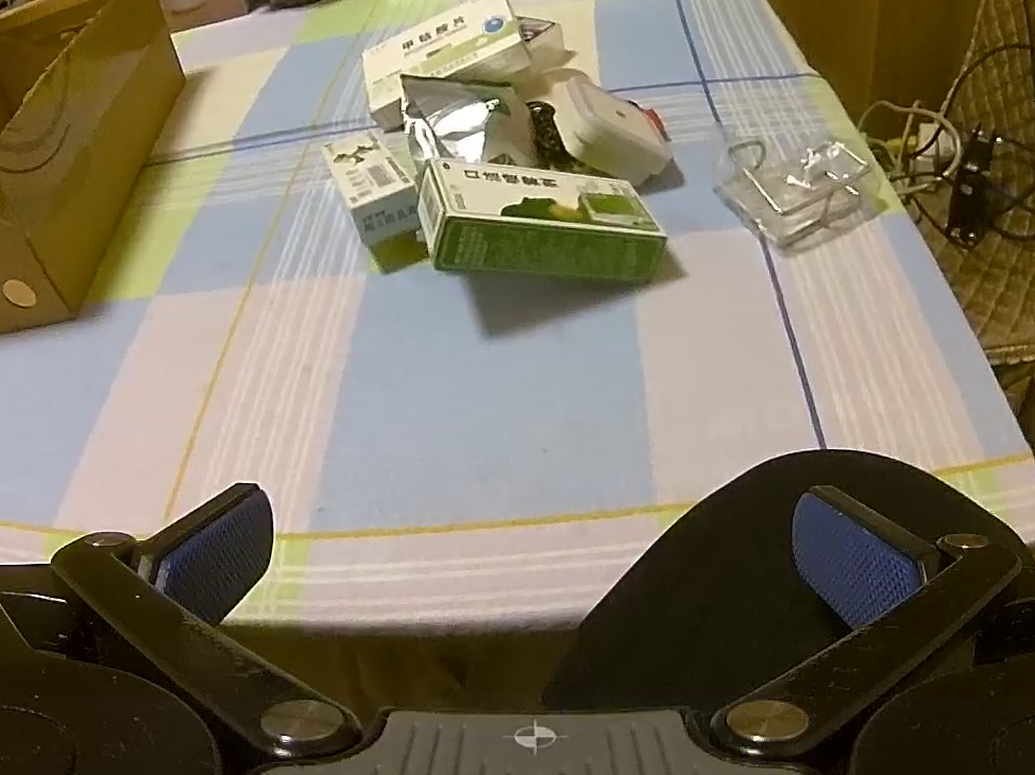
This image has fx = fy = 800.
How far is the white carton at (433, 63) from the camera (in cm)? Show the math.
Actual size ~ 12.1 cm
Opposite edges: (366, 91), (519, 29)
Size in the image = sqrt((519 - 366)**2 + (91 - 29)**2) = 165 px
Distance from the camera = focal length * actual size / size in the image = 800 * 12.1 / 165 = 58.7 cm
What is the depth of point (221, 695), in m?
0.059
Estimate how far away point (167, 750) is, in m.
0.050
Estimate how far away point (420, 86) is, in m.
0.520
